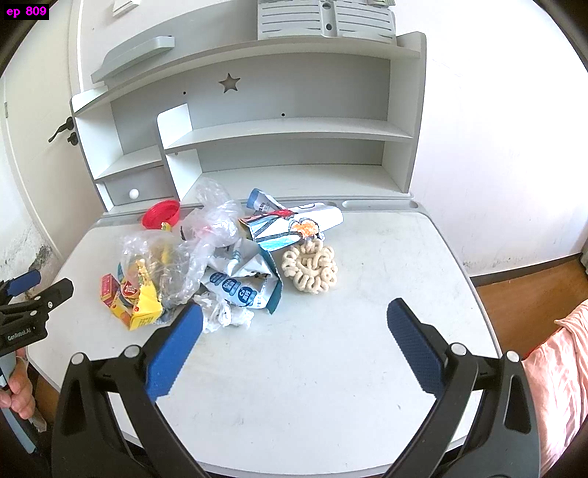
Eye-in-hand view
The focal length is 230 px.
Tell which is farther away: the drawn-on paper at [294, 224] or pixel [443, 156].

Pixel [443, 156], I'd say.

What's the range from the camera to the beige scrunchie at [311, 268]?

Estimated at 25.8 cm.

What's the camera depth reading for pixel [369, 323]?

Pixel [369, 323] sits about 22.7 cm away.

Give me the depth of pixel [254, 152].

Estimated at 51.8 cm.

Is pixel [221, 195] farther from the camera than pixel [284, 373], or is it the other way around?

Pixel [221, 195] is further.

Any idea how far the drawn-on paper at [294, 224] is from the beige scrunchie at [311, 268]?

I'd say 5.7 cm.

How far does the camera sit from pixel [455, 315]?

I'd say 21.6 cm.

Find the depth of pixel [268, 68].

Looks like 38.5 cm.

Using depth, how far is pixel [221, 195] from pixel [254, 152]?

It comes to 30.1 cm.

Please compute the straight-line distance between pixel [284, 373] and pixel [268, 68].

My estimate is 54.3 cm.

